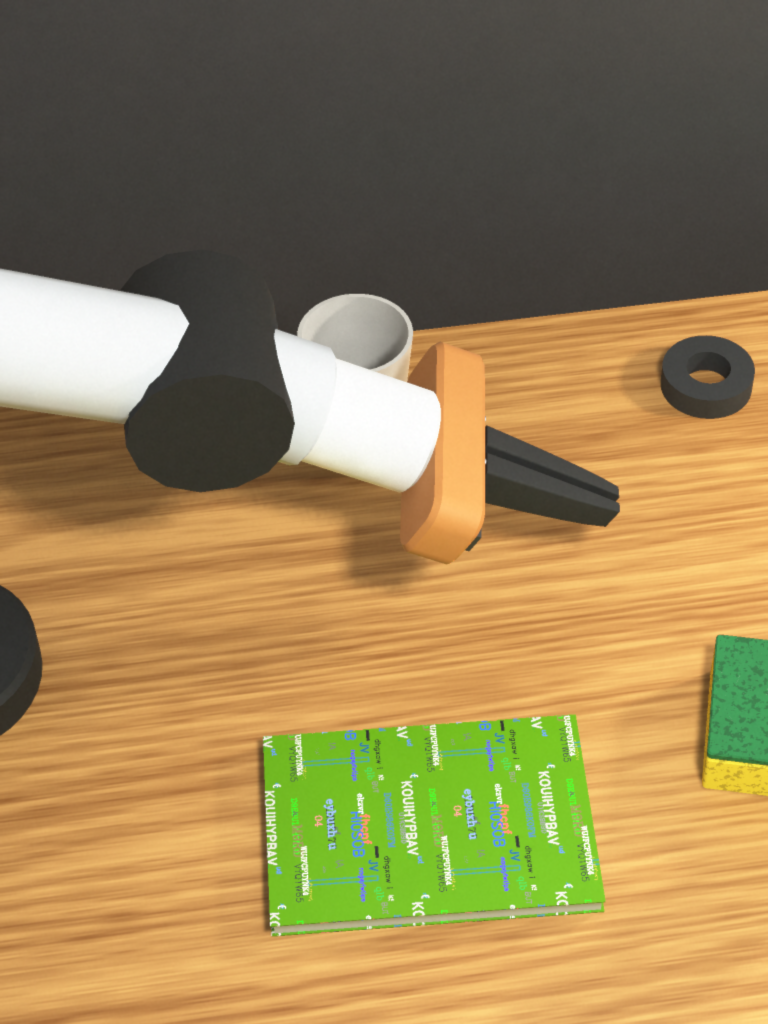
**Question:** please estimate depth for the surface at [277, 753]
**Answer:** 127 cm

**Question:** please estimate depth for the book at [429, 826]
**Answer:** 123 cm

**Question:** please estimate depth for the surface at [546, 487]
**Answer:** 127 cm

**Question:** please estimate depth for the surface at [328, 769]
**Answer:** 126 cm

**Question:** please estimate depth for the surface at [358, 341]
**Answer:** 142 cm

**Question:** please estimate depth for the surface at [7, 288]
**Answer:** 110 cm

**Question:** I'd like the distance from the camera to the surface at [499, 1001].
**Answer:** 117 cm

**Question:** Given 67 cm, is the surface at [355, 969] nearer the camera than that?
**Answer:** no

